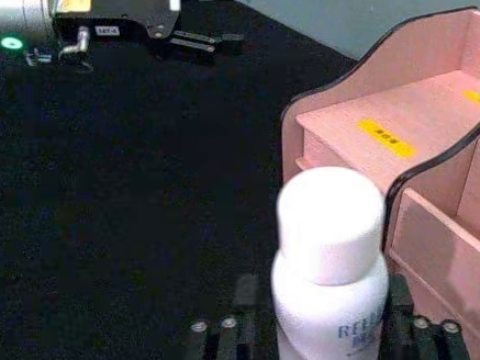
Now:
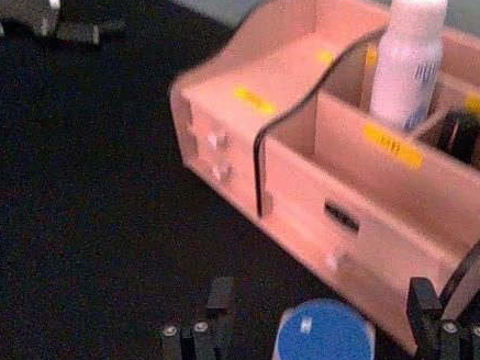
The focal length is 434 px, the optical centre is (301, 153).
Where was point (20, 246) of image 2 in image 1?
[91, 271]
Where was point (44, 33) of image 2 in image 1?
[159, 36]
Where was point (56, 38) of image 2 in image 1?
[170, 43]
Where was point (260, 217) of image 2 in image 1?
hidden
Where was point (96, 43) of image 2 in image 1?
[210, 51]
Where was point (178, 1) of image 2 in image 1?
[297, 29]
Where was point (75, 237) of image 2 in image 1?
[151, 272]
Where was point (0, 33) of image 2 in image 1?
[118, 34]
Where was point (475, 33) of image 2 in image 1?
out of view
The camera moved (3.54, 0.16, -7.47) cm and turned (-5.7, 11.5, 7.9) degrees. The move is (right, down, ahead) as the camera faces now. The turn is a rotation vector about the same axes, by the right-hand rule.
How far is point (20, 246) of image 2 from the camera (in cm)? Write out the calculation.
Match in image 1: (91, 271)
Lens distortion: small
With the camera's turn undone = (91, 271) rotated by (5.7, -11.5, -7.9) degrees = (-4, 274)
Shift in y = 274 − 246 = 28 px
Pixels from centre = 274 − 153 = 121 px
Depth = (focal length × move down − pixels from centre × move ahead) / shift = (434 × 0.16 − 121 × (-7.47)) / 28 = (69.44 − (-903.87)) / 28 = 973.31 / 28 = 34.8 cm
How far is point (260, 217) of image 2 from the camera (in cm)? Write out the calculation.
Match in image 1: hidden, so can't triangulate
Depth ≈ 36.9 cm
